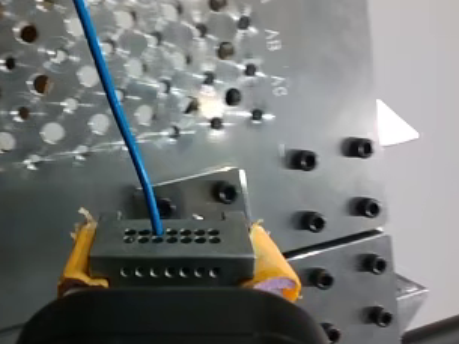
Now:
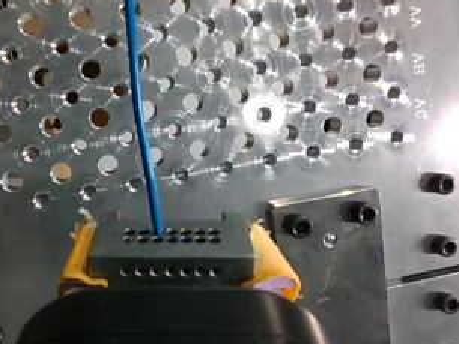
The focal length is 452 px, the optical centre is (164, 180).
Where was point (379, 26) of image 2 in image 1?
[230, 3]
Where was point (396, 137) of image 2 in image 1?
[256, 115]
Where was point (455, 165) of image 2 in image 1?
[313, 142]
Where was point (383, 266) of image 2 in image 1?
hidden
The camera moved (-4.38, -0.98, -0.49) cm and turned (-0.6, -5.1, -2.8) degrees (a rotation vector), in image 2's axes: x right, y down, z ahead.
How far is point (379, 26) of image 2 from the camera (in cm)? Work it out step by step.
In image 1: (230, 3)
Lens distortion: small
Corrected for the turn = (230, 3) rotated by (0.6, 5.1, 2.8) degrees = (281, -1)
Shift in x = 281 - 379 = -98 px
Pixels from centre = 281 - 164 = 117 px
Depth = (focal length * move right - pixels from centre * move ahead) / shift = (452 * (-4.38) - 117 * (-0.49)) / (-98) = (-1979.76 - (-57.33)) / (-98) = -1922.43 / (-98) = 19.6 cm
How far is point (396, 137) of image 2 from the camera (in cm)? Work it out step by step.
In image 1: (256, 115)
Lens distortion: small
Corrected for the turn = (256, 115) rotated by (0.6, 5.1, 2.8) degrees = (302, 114)
Shift in x = 302 - 396 = -94 px
Pixels from centre = 302 - 164 = 138 px
Depth = (focal length * move right - pixels from centre * move ahead) / shift = (452 * (-4.38) - 138 * (-0.49)) / (-94) = (-1979.76 - (-67.62)) / (-94) = -1912.14 / (-94) = 20.3 cm
